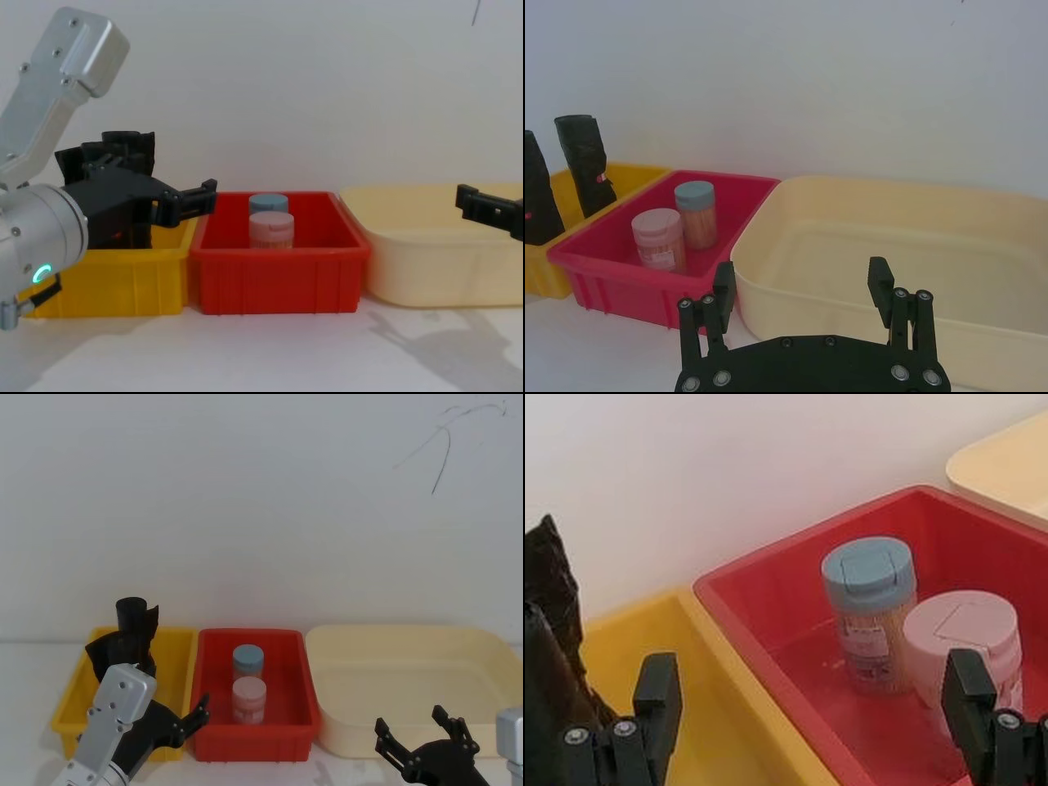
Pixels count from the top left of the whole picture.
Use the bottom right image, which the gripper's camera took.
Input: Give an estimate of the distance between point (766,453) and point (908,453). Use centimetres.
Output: About 12.3 centimetres apart.
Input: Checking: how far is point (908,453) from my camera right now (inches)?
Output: That's 20.1 inches.
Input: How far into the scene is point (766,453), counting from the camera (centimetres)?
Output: Close to 46.3 centimetres.
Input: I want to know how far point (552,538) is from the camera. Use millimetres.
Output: Maybe 278 millimetres.
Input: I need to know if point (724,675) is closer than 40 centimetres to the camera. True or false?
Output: true
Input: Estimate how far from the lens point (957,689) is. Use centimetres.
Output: 16.0 centimetres, roughly.
